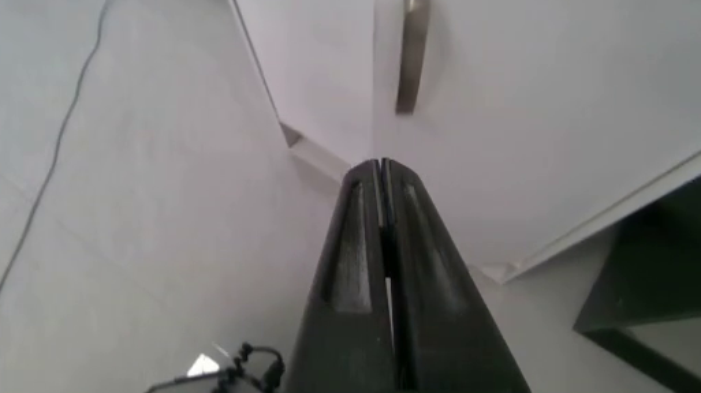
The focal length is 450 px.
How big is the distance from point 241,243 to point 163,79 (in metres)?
0.50

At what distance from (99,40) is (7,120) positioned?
1.109 ft

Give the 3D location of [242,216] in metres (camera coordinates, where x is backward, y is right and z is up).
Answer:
(-1.094, -0.267, -0.049)

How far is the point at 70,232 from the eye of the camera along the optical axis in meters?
1.14

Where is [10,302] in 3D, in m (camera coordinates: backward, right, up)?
(-1.096, -0.853, -0.266)

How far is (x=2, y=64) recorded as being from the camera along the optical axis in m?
1.24

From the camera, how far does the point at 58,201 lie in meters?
1.16

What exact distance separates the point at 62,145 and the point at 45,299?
0.41m

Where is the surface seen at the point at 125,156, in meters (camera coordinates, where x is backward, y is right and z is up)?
(-1.173, -0.599, 0.107)

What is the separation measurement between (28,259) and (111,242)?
224 millimetres

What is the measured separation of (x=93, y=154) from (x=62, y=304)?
394 mm

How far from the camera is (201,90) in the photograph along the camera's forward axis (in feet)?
3.81

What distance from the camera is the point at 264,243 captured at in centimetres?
107.0

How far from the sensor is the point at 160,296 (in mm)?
1060

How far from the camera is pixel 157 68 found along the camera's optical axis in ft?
3.90

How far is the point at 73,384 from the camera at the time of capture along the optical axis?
1025mm

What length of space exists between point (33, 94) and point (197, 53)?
0.49 metres

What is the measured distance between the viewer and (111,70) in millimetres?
1198
